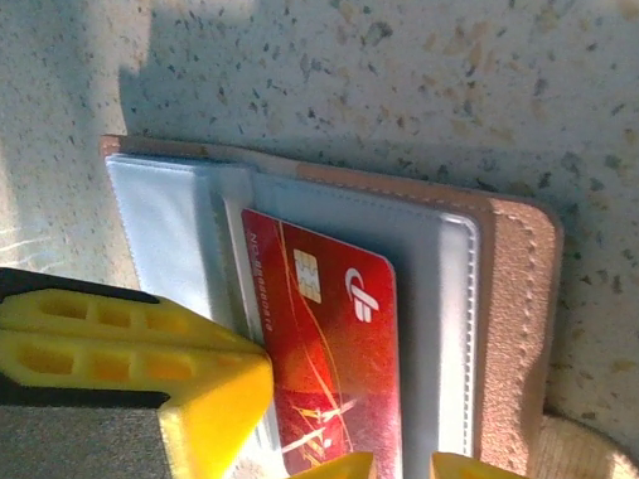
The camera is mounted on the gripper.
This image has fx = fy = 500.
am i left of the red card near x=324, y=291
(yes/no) no
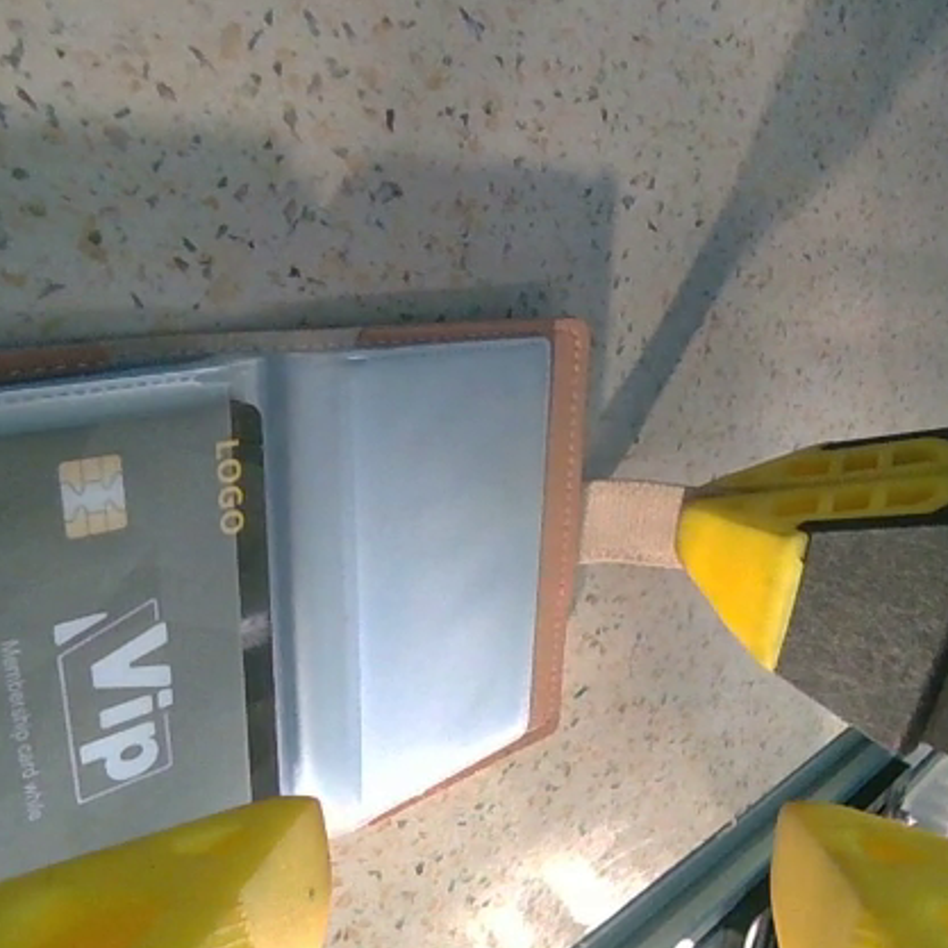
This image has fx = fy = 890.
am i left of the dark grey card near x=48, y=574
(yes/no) no
